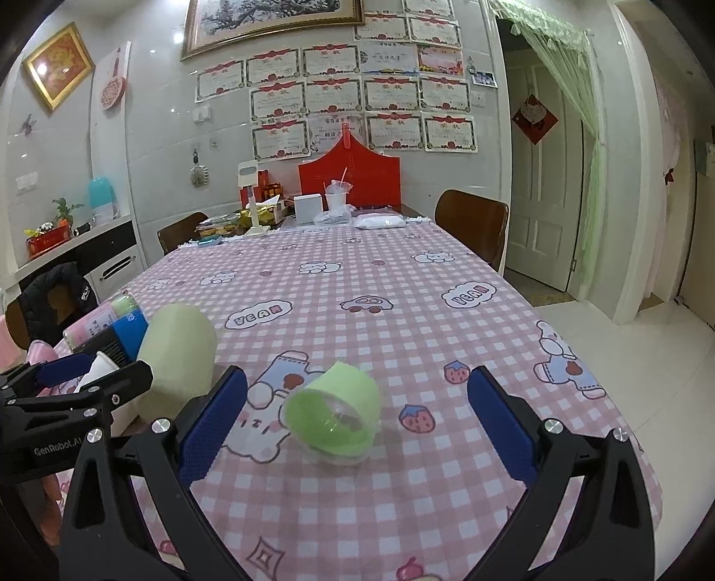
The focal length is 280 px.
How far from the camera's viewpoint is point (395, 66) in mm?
992

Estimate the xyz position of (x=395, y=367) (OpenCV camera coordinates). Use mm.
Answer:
(38, 73, 261)

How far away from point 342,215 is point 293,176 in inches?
22.93

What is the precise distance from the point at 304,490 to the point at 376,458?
0.057m

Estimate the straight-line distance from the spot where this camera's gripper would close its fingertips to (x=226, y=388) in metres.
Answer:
0.062

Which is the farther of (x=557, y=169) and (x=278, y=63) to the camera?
(x=557, y=169)

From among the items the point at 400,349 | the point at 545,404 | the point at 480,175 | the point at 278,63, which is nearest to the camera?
the point at 545,404

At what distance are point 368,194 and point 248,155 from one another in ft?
2.095

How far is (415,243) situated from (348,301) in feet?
0.954

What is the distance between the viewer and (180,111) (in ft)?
3.271

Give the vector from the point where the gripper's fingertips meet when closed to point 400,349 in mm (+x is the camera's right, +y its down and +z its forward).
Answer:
(46, 23, 156)

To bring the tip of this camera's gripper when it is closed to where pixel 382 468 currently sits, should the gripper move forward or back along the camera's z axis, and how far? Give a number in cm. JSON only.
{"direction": "forward", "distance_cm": 3.5}

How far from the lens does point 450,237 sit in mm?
640

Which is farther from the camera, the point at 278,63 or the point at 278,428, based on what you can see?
the point at 278,63

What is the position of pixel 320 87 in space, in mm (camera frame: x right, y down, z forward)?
(-168, -969, 1033)

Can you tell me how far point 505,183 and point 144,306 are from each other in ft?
5.302

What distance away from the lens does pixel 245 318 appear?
36.1 centimetres

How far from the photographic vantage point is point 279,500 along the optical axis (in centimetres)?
14.1

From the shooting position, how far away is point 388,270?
1.582 feet

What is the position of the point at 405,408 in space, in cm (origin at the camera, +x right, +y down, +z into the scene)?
(4.1, 9.6, 21.4)

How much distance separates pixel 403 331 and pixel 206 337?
0.212m

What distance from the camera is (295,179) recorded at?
123.2cm

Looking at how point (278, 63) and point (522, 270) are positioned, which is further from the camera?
point (522, 270)

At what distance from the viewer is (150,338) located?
193 millimetres

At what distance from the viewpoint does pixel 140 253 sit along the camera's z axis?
1300mm

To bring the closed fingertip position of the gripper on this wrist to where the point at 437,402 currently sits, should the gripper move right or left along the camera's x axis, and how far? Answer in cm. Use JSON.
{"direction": "right", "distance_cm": 6.8}

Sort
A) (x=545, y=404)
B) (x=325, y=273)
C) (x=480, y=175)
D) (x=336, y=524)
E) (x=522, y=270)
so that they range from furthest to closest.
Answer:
(x=522, y=270) → (x=480, y=175) → (x=325, y=273) → (x=545, y=404) → (x=336, y=524)
